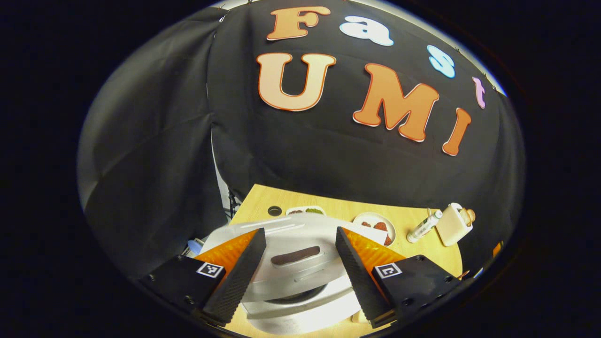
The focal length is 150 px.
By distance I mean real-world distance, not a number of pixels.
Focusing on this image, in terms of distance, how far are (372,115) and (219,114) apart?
28.39 inches

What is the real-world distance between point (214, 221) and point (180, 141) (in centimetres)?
65.4

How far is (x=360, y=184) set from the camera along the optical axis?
68.5cm

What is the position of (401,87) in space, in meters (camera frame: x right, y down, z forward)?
(0.393, -0.364, 0.391)

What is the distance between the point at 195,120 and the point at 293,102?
47.4 centimetres

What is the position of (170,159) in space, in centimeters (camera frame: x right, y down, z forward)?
(-54.2, -5.2, 45.8)

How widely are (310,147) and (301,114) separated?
162 mm

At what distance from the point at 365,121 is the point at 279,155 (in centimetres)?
41.6

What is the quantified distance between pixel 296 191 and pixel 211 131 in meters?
0.610

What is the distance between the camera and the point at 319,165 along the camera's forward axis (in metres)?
0.674

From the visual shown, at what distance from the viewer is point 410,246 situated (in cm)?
41.6

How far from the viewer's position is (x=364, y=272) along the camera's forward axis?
6.8 cm

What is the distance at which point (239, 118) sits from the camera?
66.9cm

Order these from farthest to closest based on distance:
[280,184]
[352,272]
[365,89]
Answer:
[280,184] > [365,89] > [352,272]

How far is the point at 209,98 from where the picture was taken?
596mm

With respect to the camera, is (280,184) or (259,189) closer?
(259,189)

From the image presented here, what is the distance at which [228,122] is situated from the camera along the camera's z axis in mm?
687

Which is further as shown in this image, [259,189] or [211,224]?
[211,224]

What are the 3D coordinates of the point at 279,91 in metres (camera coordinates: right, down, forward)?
(-0.082, -0.374, 0.539)

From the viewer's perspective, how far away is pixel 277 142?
0.667 meters

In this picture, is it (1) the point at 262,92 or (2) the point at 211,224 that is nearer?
(1) the point at 262,92

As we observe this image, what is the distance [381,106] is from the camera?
466 millimetres

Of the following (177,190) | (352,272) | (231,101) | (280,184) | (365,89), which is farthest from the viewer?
(280,184)
